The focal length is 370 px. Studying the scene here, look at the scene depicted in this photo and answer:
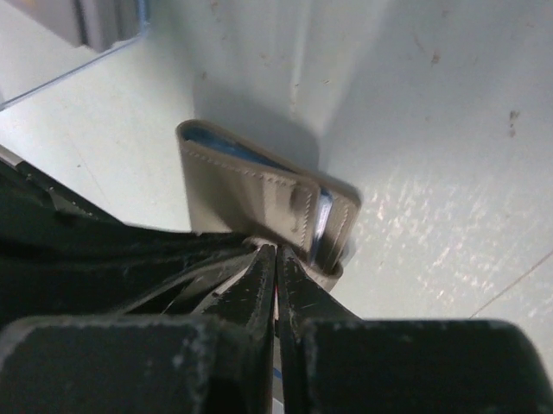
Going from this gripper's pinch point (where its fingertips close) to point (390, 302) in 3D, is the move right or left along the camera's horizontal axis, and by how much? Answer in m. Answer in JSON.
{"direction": "right", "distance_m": 0.053}

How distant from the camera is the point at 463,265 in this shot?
0.135m

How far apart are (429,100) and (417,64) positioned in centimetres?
1.1

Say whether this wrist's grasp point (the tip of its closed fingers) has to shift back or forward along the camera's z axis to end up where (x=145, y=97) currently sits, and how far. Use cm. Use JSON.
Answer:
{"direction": "forward", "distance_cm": 2.7}

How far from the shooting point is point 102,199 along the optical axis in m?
0.288

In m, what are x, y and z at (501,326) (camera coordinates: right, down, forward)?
(0.021, 0.011, 0.035)

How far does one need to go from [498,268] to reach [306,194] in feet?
0.237

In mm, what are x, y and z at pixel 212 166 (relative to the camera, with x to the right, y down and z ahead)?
(-26, -17, 154)

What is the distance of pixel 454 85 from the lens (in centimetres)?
9.9

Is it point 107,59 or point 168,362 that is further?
point 107,59

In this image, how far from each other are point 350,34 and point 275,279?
7.4 centimetres

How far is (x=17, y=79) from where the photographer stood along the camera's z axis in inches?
9.40

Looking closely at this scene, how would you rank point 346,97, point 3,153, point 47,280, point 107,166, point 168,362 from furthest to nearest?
point 3,153
point 107,166
point 346,97
point 47,280
point 168,362

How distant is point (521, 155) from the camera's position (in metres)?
0.101

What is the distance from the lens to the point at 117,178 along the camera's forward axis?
250 millimetres

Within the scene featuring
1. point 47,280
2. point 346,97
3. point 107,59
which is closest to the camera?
point 47,280

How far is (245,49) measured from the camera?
12.9 centimetres

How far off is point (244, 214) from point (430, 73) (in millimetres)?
94

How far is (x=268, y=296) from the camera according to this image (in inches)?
3.64

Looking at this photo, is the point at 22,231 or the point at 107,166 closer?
the point at 22,231

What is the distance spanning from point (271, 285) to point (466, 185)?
0.068 m

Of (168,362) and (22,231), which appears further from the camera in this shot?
(22,231)

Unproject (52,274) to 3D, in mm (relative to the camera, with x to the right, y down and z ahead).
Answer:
(-58, 17, 95)

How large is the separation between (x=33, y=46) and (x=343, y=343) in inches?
9.53

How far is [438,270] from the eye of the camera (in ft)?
0.470

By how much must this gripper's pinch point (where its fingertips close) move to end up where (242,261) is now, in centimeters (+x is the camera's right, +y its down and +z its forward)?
(-1.5, 0.7, 1.5)

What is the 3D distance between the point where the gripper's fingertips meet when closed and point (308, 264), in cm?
2.4
